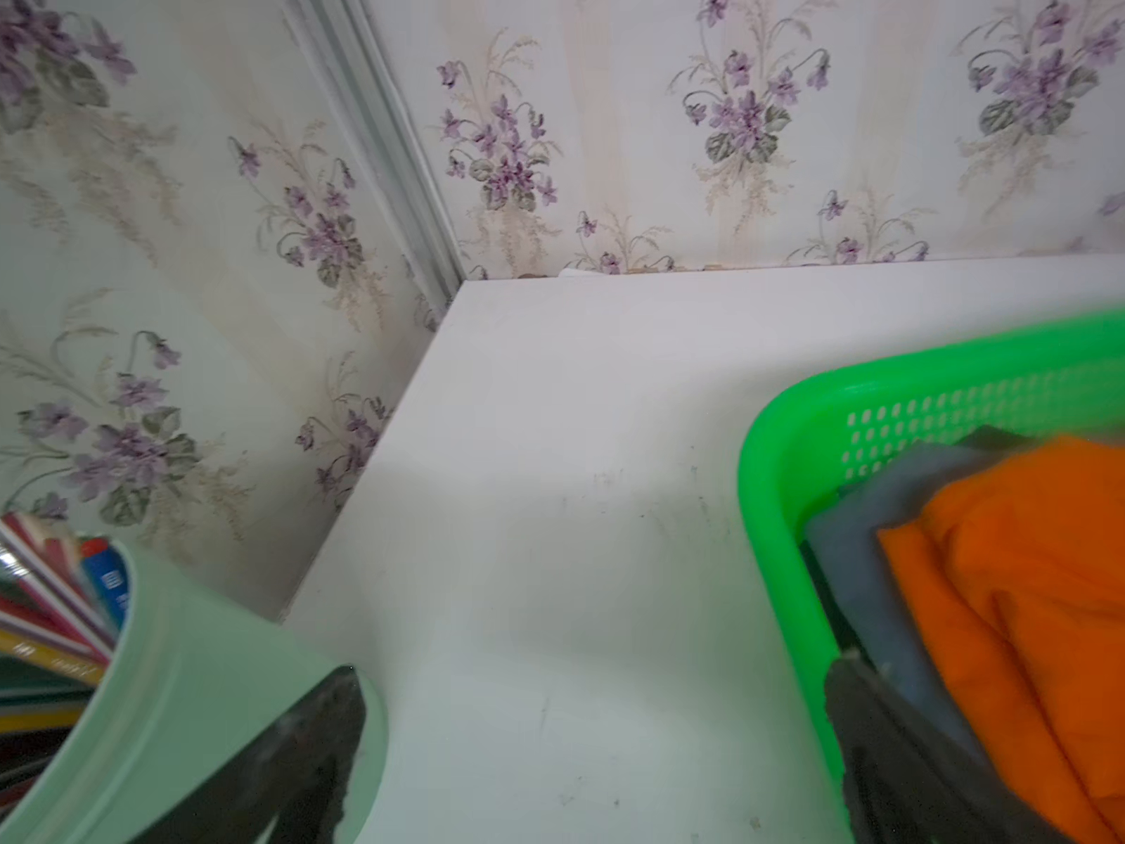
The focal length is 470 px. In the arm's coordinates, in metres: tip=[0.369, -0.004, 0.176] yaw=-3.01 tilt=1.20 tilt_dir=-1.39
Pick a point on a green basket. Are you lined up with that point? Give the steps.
Green basket: at (1093, 371)
Going straight down, the gripper lands at: (650, 786)
Error right in the picture ≈ 0.228 m
Error up in the picture ≈ 0.139 m
Picture right, in the arm's axes = (cos(yaw), sin(yaw)) = (cos(-3.01), sin(-3.01)) = (-0.991, -0.131)
Picture up, in the arm's axes = (-sin(yaw), cos(yaw)) = (0.131, -0.991)
Move = error right * picture right + error up * picture up = 0.228 * (-0.991, -0.131) + 0.139 * (0.131, -0.991) = (-0.208, -0.168) m
New position = tip + move = (0.369, -0.004) + (-0.208, -0.168) = (0.161, -0.172) m
Distance to move = sqrt((-0.208)^2 + (-0.168)^2) = 0.267 m
Lined up (within 0.02 m)? 0.267 >= 0.02, so no
